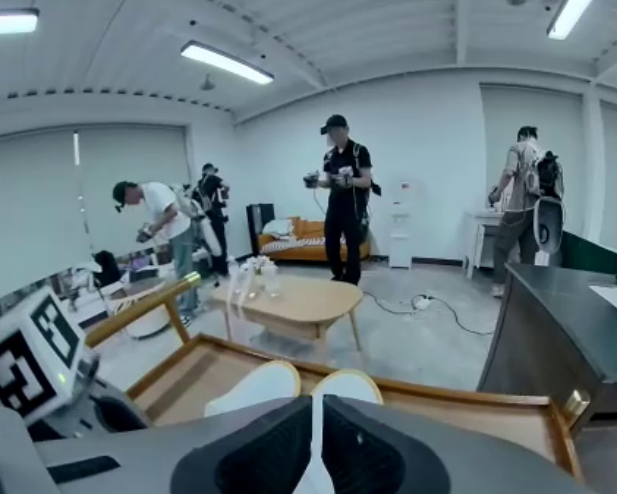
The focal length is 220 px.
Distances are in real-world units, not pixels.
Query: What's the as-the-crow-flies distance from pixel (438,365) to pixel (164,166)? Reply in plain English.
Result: Close to 4.17m.
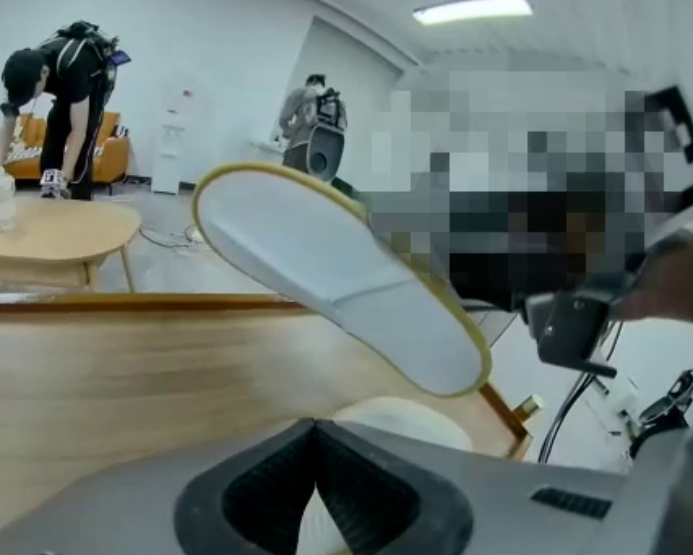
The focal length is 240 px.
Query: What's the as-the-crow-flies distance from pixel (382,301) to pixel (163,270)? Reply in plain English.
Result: Close to 1.49m.
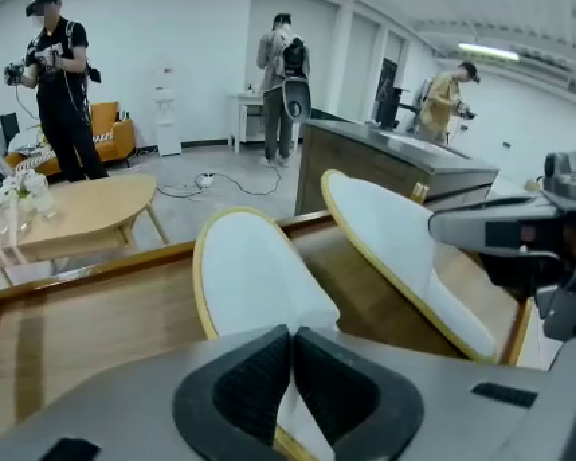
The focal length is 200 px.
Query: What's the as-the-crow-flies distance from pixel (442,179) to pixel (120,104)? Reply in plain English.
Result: Close to 3.29m.
